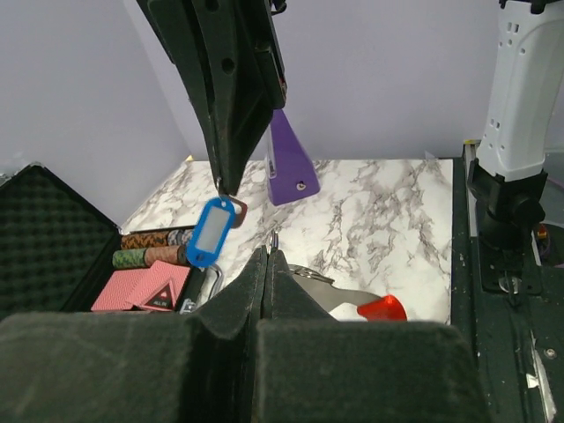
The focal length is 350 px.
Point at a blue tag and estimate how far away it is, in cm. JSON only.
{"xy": [212, 228], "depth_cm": 22.6}
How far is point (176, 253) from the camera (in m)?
0.625
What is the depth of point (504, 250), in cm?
50.5
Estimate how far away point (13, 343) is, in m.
0.032
